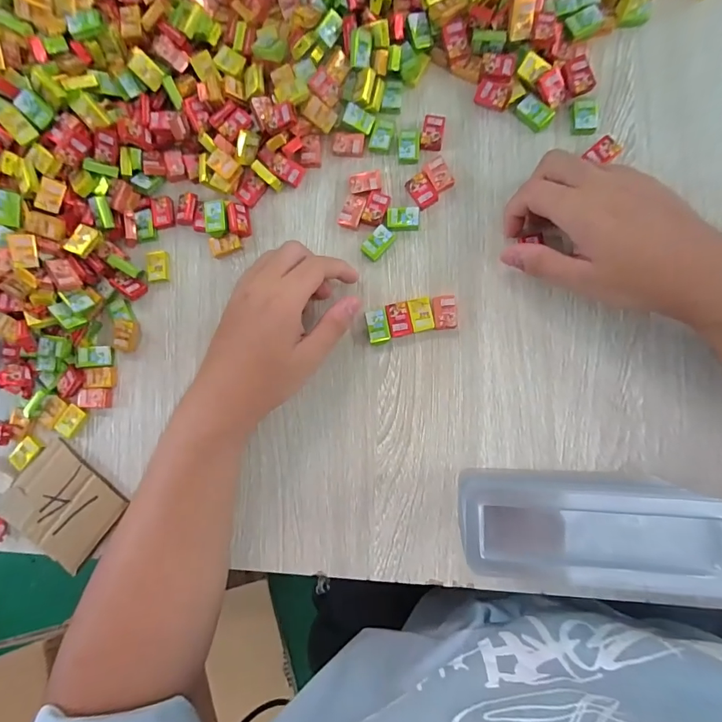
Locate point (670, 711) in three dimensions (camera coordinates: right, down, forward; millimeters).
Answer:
(158, 180, 216)

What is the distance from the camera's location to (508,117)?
1.135 feet

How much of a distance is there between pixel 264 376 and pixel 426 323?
130 mm

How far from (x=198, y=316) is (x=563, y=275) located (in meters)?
0.293

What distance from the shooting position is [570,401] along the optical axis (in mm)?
318

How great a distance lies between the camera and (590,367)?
31.9cm

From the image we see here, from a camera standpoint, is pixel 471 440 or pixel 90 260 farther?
pixel 90 260

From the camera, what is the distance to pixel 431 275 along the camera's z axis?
341 mm

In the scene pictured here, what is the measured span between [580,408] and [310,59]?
35.2 cm

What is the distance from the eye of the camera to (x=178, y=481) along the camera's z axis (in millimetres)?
294

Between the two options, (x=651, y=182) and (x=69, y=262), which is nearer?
(x=651, y=182)

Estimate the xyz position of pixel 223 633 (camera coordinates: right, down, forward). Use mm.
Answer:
(-234, 463, 717)

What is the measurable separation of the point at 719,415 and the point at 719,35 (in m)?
0.301

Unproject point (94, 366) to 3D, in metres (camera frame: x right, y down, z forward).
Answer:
(-0.231, 0.005, 0.365)

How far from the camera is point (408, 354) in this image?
338 mm

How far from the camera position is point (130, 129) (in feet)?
1.143

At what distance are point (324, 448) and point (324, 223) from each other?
189 millimetres

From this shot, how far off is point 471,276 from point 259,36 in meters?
0.269

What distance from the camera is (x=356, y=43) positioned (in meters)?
0.336

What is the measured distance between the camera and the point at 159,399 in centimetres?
36.6

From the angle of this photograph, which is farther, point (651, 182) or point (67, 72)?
point (67, 72)
